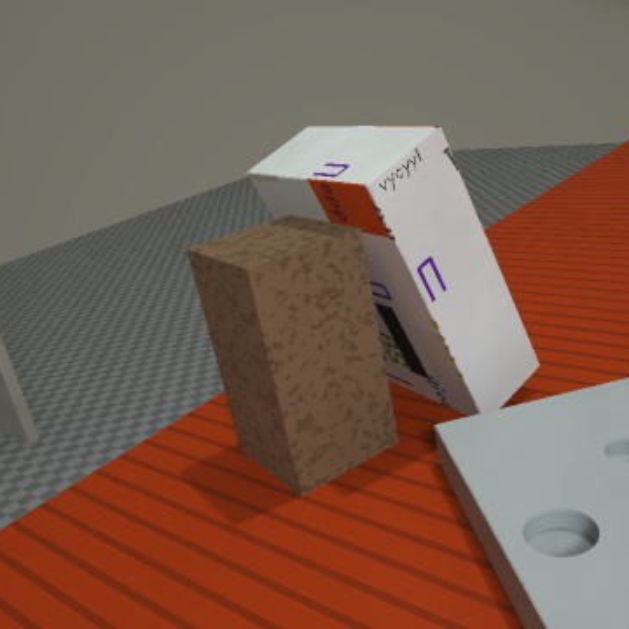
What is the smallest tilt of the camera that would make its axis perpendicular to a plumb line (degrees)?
21 degrees
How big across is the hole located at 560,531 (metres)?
0.022 m
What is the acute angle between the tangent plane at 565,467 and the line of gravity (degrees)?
90 degrees
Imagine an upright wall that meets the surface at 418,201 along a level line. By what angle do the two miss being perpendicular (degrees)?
90 degrees
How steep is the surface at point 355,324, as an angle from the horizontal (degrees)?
90 degrees
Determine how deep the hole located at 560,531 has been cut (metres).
0.008 m
